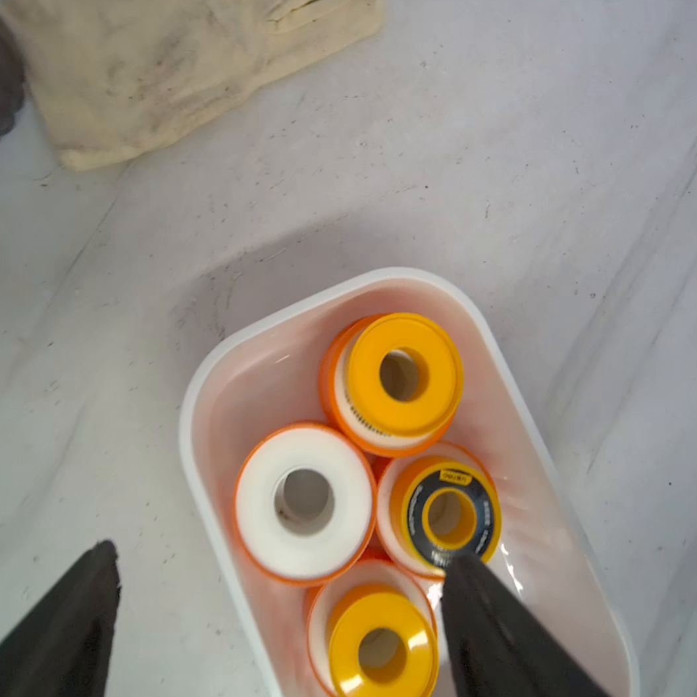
Question: Could you tell me how far to the left or right the black-and-yellow sealing-tape spool @ [445, 504] is from the fingers? Round it.
Answer: Right: 0.08 m

Question: How far does the hand have to reach forward to get level with the yellow spool @ [405, 370]? Round it.
Answer: Approximately 0.14 m

Question: In the approach direction, what's the distance between the fingertips and the black-and-yellow sealing-tape spool @ [445, 504]? Round it.
Answer: Approximately 0.11 m

Question: In which direction and by how much should the end effector translate sideways to align with the yellow spool @ [405, 370]? Round it.
Answer: Right: 0.06 m

